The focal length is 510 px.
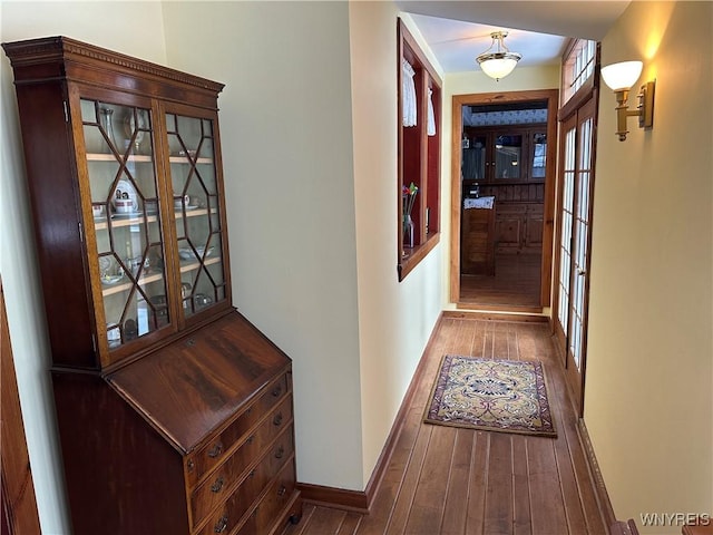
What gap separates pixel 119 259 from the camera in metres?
1.72

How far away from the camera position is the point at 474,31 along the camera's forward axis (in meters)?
3.68

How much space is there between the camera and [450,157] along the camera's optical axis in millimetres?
5250

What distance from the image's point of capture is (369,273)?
2.44m

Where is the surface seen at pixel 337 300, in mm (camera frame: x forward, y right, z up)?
(2297, -88, -148)

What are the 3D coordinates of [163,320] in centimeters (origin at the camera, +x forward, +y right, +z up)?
(190, -72, -20)

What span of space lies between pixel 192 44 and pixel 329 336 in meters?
1.44

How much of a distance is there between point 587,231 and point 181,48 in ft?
7.81

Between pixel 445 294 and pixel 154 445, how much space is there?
4237 millimetres

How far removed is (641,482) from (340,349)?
126 centimetres

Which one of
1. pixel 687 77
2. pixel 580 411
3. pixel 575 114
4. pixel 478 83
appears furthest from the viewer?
pixel 478 83

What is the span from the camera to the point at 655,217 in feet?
5.67

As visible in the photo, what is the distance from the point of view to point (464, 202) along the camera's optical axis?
8281 mm

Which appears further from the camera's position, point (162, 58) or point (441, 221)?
point (441, 221)

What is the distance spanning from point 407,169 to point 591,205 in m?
1.55

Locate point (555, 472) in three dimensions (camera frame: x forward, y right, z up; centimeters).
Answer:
(273, 106, -109)

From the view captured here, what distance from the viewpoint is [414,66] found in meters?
3.83

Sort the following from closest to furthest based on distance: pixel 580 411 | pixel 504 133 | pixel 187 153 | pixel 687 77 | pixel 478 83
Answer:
pixel 687 77 → pixel 187 153 → pixel 580 411 → pixel 478 83 → pixel 504 133

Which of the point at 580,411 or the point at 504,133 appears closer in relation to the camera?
the point at 580,411

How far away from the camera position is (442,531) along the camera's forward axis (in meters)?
2.31

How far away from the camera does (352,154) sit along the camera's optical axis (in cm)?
216

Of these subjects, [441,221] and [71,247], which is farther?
[441,221]

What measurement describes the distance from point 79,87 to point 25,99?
173mm
